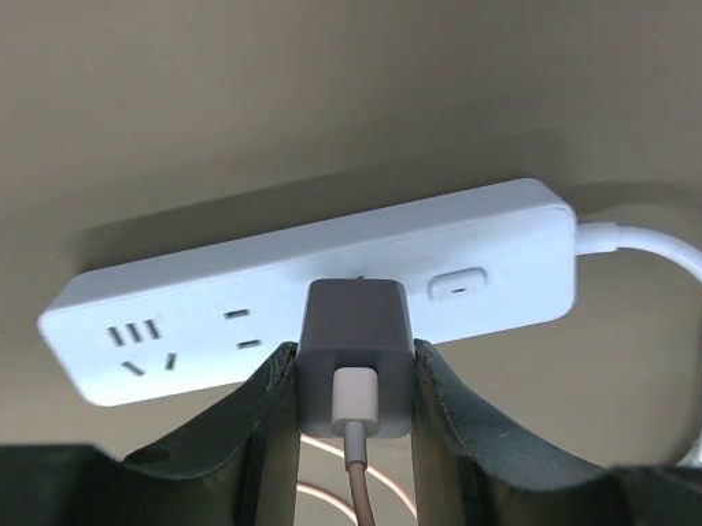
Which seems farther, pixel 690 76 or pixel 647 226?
pixel 647 226

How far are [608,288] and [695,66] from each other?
81 millimetres

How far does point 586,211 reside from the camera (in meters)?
0.189

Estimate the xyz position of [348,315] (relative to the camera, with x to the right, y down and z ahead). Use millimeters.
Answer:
(-1, 14, 139)

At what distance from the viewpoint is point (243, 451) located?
0.250ft

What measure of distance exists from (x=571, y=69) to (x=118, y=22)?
0.443 feet

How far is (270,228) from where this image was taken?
0.617ft

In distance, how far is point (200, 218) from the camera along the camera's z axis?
18.5 centimetres

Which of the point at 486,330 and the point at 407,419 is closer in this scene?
the point at 407,419

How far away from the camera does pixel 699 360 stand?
8.88 inches

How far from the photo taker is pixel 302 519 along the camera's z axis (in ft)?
0.878

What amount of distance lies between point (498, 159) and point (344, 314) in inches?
3.14

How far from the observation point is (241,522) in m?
0.071

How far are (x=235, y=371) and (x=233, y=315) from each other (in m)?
0.024

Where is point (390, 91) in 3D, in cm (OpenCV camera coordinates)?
(1.2, -5.3, 16.7)

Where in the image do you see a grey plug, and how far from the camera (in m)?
(355,347), 0.128 m

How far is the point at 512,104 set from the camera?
170mm

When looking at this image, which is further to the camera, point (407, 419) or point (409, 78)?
point (409, 78)

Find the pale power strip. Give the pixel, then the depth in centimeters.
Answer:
(497,247), 16.5 centimeters
